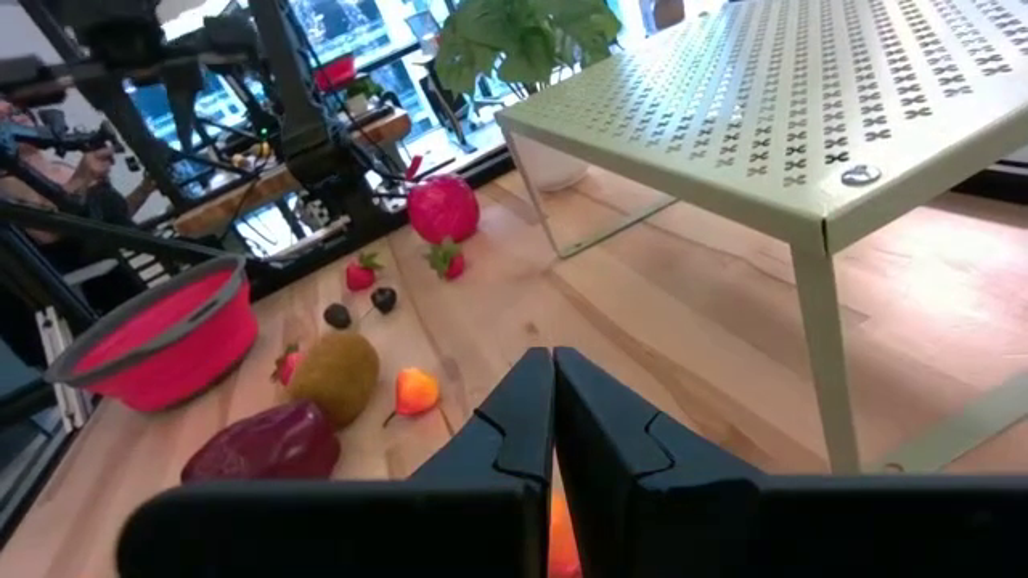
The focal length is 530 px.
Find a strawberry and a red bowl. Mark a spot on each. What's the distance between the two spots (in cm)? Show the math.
Strawberry: pixel (362, 270), depth: about 57.4 cm
Red bowl: pixel (172, 339), depth: about 44.4 cm
Gap in the image plane: about 14.1 cm
Depth gap = 57.4 - 44.4 = 13.0 cm
Distance = sqrt(gap in the image plane^2 + depth gap^2) = sqrt(14.1^2 + 13.0^2) = 19.2 cm
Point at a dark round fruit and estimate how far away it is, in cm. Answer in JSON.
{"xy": [338, 313], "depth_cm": 51.2}
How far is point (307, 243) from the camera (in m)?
0.730
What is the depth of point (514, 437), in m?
0.068
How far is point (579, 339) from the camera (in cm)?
35.8
